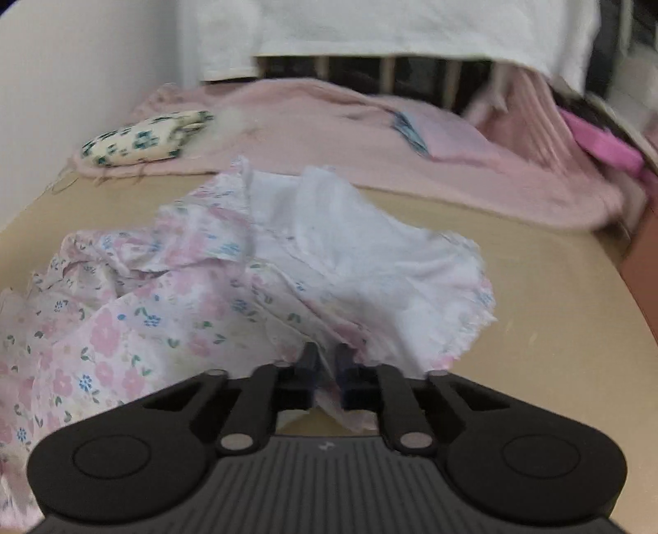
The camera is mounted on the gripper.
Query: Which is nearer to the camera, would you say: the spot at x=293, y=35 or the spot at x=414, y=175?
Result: spot at x=414, y=175
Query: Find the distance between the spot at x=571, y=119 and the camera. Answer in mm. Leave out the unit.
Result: 325
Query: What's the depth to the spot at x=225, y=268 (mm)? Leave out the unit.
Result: 155
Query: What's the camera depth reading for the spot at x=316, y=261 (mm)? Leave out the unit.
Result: 164
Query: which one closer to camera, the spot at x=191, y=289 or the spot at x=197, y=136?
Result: spot at x=191, y=289
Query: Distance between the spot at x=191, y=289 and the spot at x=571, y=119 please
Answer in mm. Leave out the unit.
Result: 556
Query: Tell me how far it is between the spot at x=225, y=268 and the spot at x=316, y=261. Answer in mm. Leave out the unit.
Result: 49
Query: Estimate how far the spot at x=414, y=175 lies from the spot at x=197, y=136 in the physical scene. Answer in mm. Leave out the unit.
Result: 286
